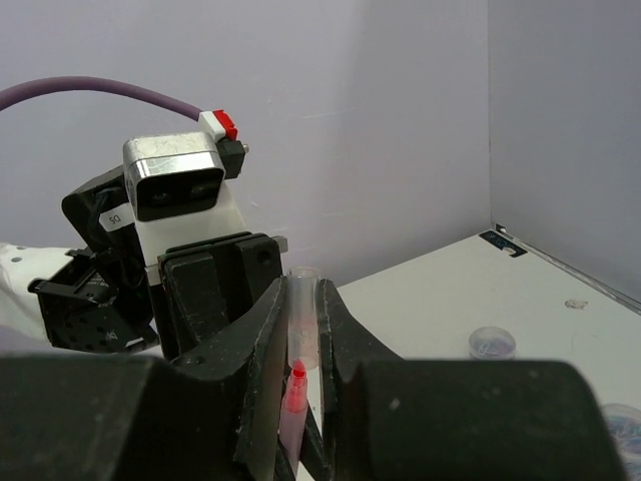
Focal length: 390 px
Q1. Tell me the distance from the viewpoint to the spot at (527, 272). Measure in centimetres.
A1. 70.5 cm

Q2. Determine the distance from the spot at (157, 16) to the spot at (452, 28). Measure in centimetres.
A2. 48.5 cm

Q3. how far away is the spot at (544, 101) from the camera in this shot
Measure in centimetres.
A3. 65.0 cm

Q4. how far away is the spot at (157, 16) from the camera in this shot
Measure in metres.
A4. 0.551 m

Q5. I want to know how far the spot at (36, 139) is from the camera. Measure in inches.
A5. 22.2 in

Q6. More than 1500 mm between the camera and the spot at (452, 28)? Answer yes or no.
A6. no

